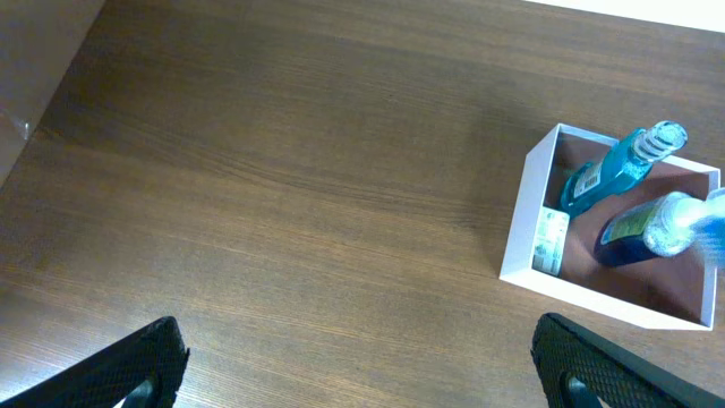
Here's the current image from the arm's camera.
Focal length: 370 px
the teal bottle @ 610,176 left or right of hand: right
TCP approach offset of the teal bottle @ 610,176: 30.9 cm
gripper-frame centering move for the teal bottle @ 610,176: right by 27.2 cm, down by 7.8 cm
